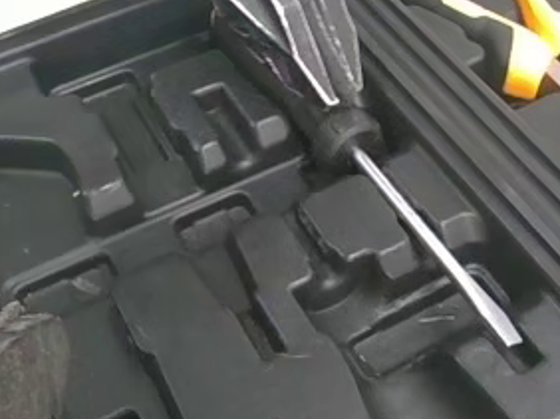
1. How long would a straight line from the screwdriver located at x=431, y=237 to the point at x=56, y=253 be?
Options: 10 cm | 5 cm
10 cm
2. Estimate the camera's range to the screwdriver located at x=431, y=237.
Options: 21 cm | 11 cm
21 cm
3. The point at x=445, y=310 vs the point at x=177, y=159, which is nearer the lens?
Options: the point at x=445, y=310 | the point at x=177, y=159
the point at x=445, y=310
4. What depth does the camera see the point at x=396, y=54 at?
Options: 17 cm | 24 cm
24 cm
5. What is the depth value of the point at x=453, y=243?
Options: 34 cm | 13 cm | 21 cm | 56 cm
21 cm
